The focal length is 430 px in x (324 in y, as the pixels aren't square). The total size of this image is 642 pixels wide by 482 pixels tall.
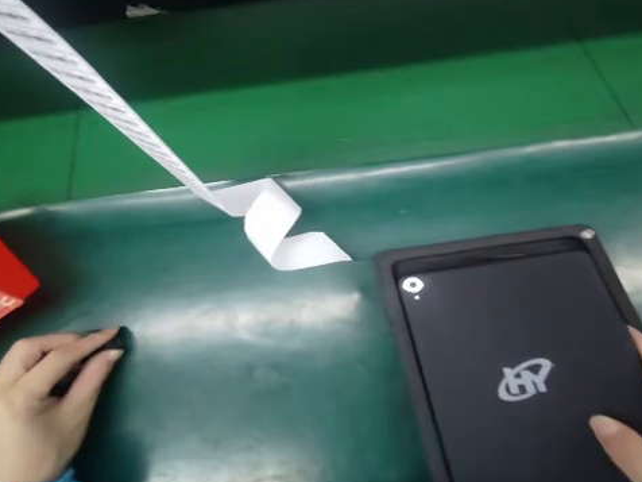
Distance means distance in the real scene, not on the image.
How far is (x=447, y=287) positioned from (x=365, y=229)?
8.5 centimetres

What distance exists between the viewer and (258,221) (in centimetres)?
30.9

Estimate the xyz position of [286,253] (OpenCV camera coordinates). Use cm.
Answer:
(-2.5, 1.0, 31.7)

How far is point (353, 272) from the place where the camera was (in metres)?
0.336

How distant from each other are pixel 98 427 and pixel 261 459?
0.122m

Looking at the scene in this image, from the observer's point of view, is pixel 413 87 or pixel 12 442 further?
pixel 413 87

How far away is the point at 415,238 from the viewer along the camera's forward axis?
334 millimetres

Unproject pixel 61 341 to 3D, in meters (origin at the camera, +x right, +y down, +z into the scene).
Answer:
(-0.183, 0.092, 0.326)

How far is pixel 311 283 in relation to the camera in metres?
0.339

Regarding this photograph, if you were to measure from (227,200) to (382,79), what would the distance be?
8.65 inches

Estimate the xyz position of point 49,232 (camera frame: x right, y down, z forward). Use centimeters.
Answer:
(-23.9, -1.2, 38.6)

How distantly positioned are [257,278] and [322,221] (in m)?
0.078

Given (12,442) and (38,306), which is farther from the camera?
(38,306)

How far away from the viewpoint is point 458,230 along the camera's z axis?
12.94 inches

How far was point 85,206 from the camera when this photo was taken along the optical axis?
1.284 feet

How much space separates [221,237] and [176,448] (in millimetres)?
193

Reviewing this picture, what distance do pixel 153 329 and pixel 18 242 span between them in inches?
6.60

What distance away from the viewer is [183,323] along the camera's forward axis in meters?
0.346

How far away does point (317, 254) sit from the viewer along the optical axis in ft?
1.040

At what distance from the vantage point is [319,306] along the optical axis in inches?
13.20
